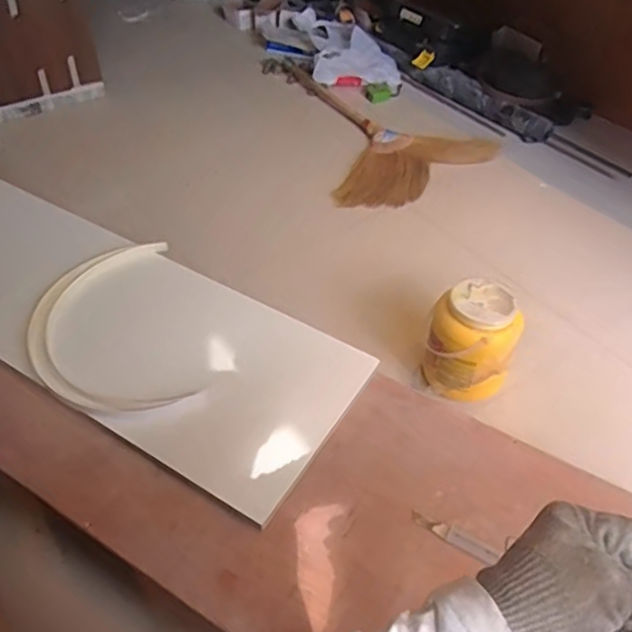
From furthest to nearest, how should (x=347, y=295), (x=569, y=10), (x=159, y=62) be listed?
1. (x=159, y=62)
2. (x=569, y=10)
3. (x=347, y=295)

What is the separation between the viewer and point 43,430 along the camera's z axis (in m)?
0.965

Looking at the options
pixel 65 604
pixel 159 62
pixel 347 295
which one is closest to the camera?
pixel 65 604

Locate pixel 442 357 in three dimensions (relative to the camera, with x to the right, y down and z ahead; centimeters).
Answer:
(23.0, 7.5, 109.1)

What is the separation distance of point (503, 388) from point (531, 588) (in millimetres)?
952

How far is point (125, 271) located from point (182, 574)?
67.7cm

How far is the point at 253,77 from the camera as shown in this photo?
6.949ft

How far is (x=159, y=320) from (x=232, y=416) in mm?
519

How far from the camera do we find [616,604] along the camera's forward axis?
30.3 cm

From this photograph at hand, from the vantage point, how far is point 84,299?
4.191ft

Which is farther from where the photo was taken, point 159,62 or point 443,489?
point 159,62

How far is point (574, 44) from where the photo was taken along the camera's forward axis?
2063mm

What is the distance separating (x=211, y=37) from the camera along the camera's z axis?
229.4cm

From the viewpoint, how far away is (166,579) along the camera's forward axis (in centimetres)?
83.3

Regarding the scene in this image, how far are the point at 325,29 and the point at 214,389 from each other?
1.574 m

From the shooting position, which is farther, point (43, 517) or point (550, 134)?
point (550, 134)

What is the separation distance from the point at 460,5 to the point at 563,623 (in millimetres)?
2451

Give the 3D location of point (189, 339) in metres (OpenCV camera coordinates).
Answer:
(-0.305, 0.058, 1.446)

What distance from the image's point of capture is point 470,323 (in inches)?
40.76

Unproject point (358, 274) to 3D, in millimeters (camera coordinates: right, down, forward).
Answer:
(113, -110, 1602)

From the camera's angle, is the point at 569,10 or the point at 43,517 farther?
the point at 569,10

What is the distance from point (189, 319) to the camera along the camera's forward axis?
1421mm

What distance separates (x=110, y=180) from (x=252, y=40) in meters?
0.764
